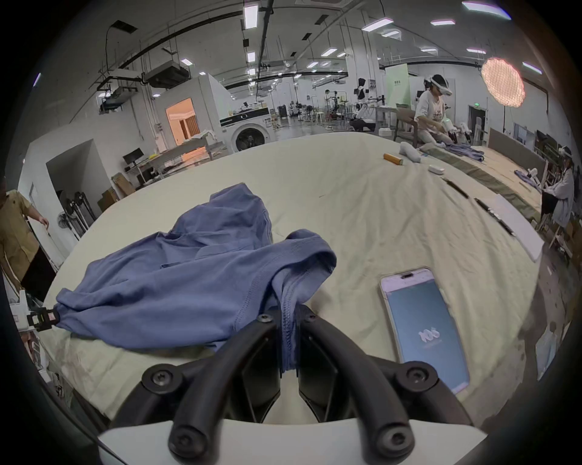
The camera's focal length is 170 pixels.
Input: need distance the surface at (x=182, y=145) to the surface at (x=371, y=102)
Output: around 461.6 cm
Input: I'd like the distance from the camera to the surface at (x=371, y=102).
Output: around 343.1 cm
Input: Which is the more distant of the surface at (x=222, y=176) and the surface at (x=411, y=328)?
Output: the surface at (x=222, y=176)
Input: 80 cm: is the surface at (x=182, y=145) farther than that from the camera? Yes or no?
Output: yes
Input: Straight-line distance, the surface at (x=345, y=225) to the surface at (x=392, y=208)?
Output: around 10.2 cm
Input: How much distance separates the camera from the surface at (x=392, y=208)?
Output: around 27.4 cm
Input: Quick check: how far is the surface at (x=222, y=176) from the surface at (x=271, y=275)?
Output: around 56.1 cm
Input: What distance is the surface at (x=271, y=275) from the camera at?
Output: around 12.4 cm
